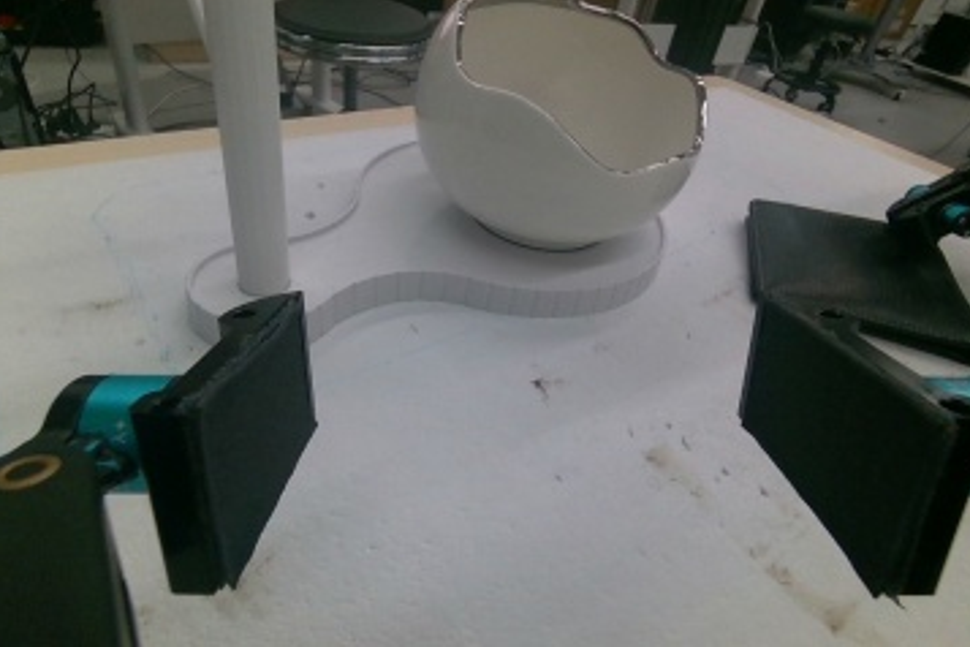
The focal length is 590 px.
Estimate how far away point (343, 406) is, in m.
0.21
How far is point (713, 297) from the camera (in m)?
0.30
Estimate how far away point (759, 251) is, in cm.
32.9
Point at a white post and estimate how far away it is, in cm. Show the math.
Pixel: (262, 218)
Edges: (223, 146), (277, 143)
Apparent span = √((277 - 223)² + (146 - 143)²) = 54 px
Actual span ≈ 1.8 cm
Distance = focal length × actual span / apparent span = 590 × 1.8 / 54 = 19.7 cm
